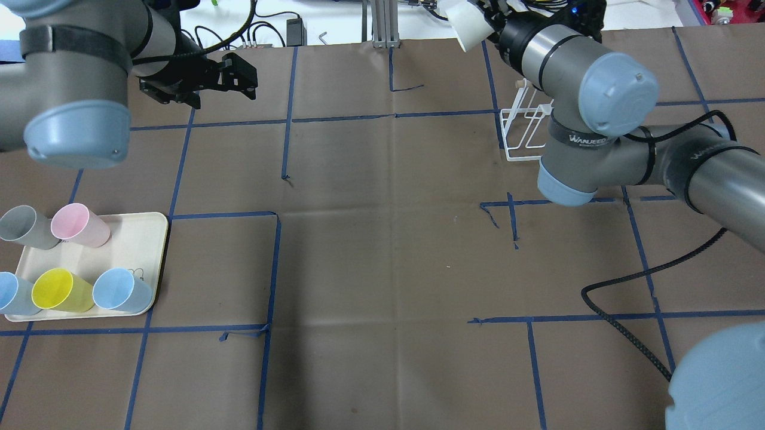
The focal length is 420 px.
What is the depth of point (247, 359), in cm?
77.5
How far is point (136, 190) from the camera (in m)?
0.94
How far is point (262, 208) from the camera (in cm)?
90.2
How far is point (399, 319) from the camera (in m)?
0.79
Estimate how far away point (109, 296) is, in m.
0.79
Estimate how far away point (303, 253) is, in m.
0.86
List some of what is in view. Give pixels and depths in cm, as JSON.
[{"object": "black power adapter", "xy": [296, 34], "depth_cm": 119.3}, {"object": "grey cup", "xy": [21, 224], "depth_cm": 86.1}]
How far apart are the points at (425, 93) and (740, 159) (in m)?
0.69
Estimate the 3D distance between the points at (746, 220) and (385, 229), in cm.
58.9
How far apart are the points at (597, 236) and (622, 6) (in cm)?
78.3
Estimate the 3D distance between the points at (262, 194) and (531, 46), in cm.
62.4
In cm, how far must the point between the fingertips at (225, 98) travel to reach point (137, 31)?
22.8
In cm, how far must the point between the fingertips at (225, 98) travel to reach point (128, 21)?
24.3
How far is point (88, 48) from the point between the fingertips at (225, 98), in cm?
29.3
